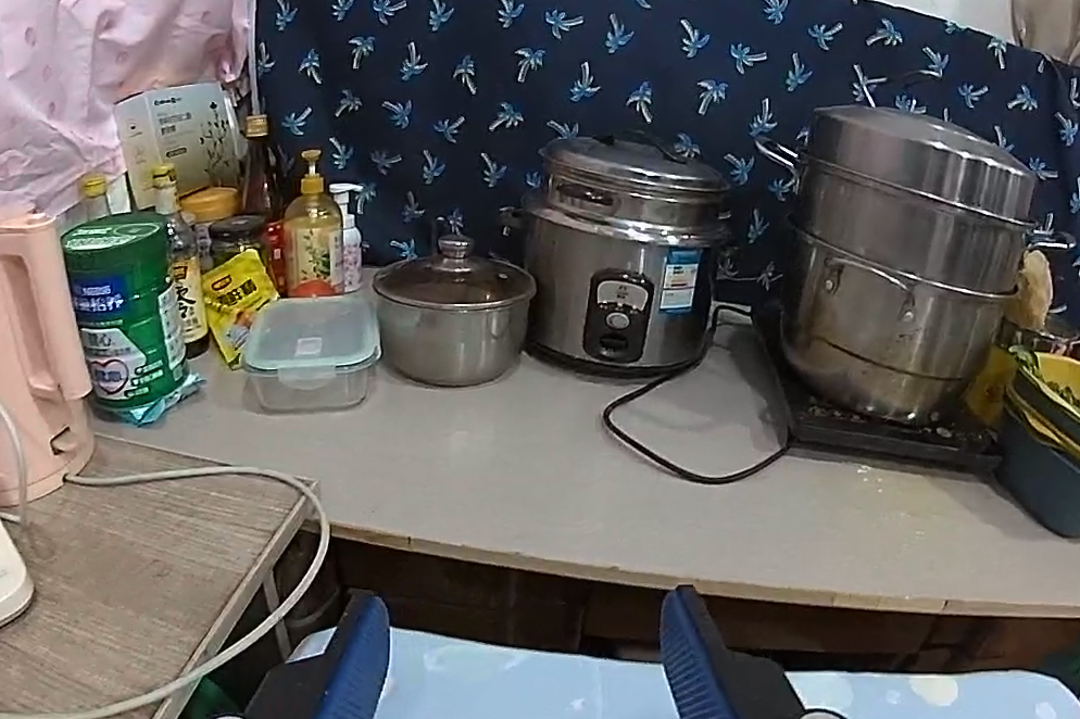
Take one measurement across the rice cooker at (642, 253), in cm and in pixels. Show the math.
Physical size ≈ 22.2 cm
Edges: (525, 253), (715, 253)
Size in pixels = 715 - 525 = 190 px
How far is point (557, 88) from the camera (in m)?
0.88
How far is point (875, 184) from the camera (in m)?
0.56
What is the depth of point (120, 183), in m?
0.76
